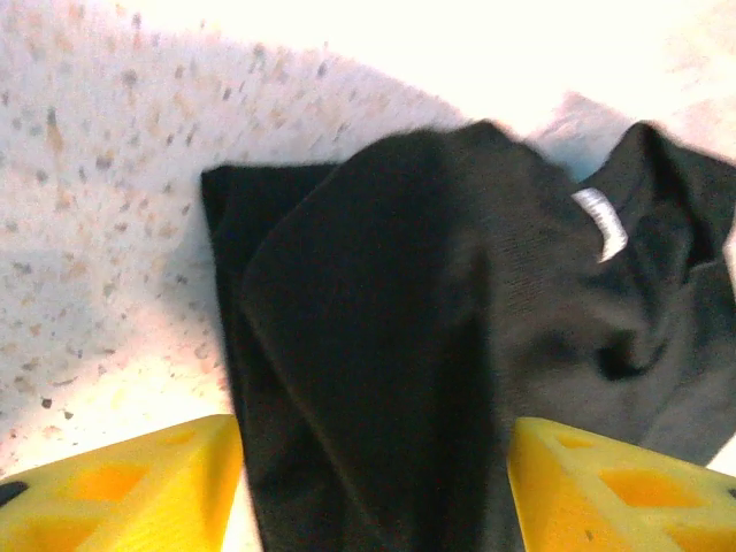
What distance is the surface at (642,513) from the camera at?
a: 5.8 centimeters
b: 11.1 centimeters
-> a
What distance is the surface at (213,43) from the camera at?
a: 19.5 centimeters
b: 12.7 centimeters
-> b
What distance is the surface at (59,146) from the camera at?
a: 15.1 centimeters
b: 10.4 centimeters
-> b
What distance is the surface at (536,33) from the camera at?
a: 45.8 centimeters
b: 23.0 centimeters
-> b
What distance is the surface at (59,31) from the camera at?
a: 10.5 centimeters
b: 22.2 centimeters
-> a
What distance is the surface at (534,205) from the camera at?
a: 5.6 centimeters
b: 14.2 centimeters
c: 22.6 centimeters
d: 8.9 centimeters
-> b
